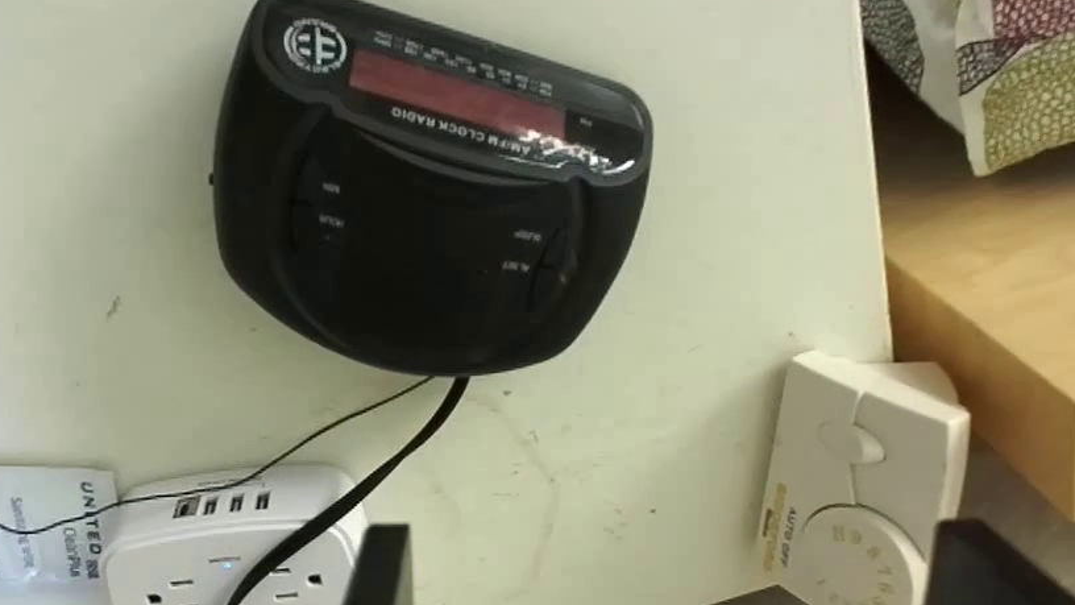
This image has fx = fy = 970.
Operator: Would light from a torch held at the alarm clock near x=434, y=197 have to travel left or right across the picture to reach the outlet block near x=177, y=552?
Robot: left
Operator: If crop_x is updated from the outlet block near x=177, y=552's center x to the alarm clock near x=434, y=197's center x, does the crop move toward the right or left?
Robot: right
